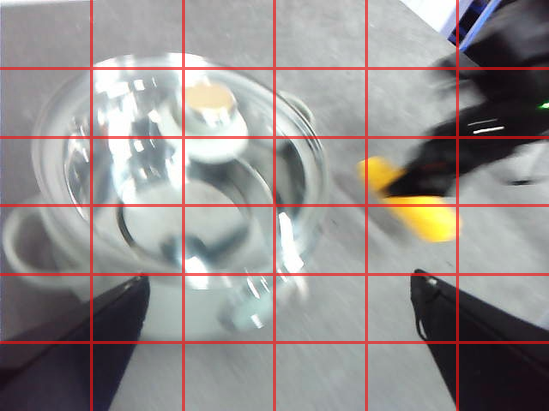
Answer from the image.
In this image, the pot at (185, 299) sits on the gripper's left.
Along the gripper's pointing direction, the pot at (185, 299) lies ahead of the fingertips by 5.0 inches.
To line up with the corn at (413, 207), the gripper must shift right.
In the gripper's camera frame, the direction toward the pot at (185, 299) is down.
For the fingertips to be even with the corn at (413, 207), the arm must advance 11.7 inches.
